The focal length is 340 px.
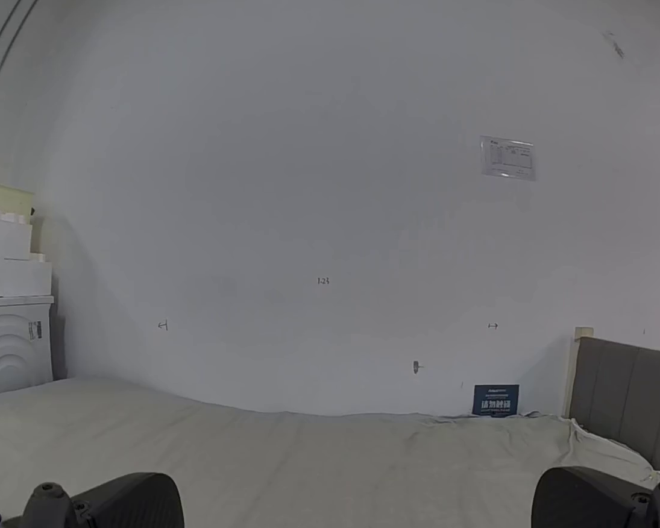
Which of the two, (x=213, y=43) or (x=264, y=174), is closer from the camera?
(x=264, y=174)

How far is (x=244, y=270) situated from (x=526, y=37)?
5.334ft

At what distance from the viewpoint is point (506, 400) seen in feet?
3.520

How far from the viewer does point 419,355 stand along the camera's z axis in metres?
1.135

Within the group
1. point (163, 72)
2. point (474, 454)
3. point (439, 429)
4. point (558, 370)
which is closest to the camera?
point (474, 454)

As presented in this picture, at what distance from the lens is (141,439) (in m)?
0.745

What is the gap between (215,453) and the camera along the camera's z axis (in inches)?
28.88

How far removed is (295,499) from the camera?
1.828 ft

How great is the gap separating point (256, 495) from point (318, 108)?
1.284 m

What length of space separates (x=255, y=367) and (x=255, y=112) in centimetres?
100.2

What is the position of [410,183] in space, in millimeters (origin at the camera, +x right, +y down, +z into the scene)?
(284, -296, 1202)

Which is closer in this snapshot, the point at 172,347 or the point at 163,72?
the point at 172,347

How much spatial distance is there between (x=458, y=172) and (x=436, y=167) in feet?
0.278

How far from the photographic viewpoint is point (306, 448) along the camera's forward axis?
2.643ft

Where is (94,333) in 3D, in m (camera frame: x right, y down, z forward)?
(-1.082, 0.276, 1.314)

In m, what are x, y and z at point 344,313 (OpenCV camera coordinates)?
(0.050, 0.170, 1.183)

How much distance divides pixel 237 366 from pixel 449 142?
3.785 feet

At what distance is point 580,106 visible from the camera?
1146mm

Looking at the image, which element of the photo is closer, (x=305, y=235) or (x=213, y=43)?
(x=305, y=235)

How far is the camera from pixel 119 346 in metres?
1.289

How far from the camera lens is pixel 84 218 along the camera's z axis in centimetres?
138.1

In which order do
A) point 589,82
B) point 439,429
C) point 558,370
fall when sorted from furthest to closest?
point 589,82 > point 558,370 > point 439,429

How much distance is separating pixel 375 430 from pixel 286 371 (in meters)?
0.400
